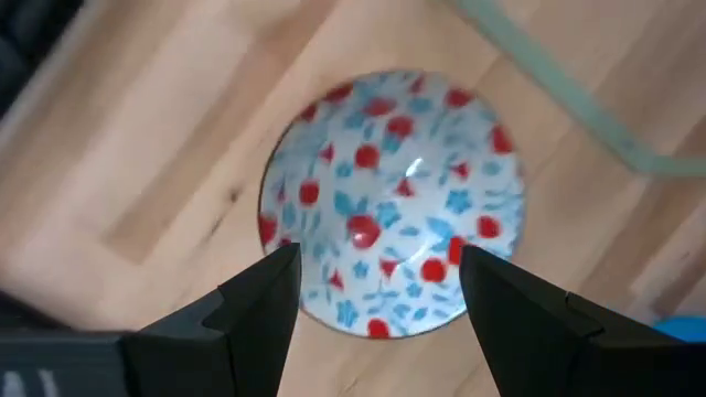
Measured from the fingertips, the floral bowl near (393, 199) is 92 millimeters away.
